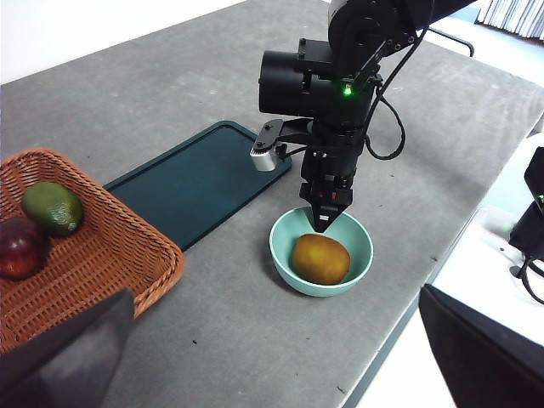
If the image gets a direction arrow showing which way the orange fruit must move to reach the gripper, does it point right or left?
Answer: Left
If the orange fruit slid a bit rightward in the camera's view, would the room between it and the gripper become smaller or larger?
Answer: Larger
